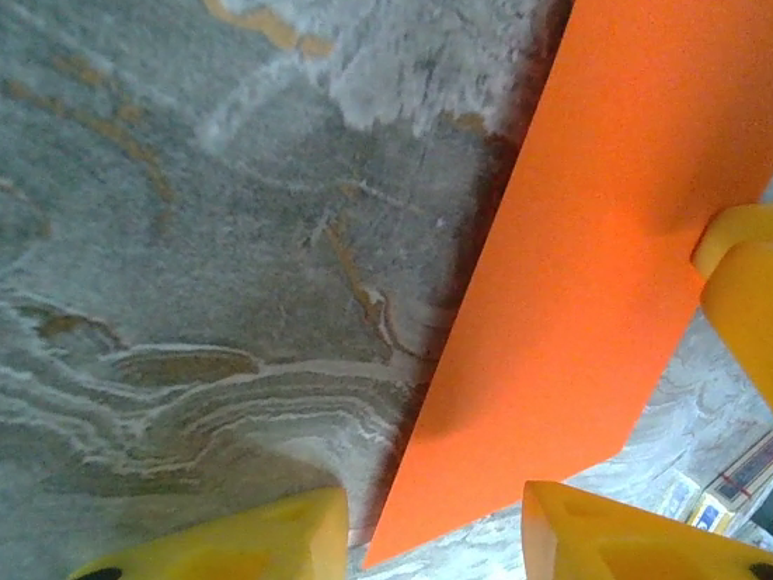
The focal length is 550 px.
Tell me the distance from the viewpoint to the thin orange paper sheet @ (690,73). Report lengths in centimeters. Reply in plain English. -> The thin orange paper sheet sits 9.2 centimeters from the camera.
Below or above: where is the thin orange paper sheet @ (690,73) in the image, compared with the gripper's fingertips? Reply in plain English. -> In the image, the thin orange paper sheet @ (690,73) is above the gripper's fingertips.
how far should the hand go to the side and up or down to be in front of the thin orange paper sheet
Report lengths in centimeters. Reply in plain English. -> The alignment correction needed for the thin orange paper sheet in the tool frame is 4.3 centimeters to the right and 6.7 centimeters up.
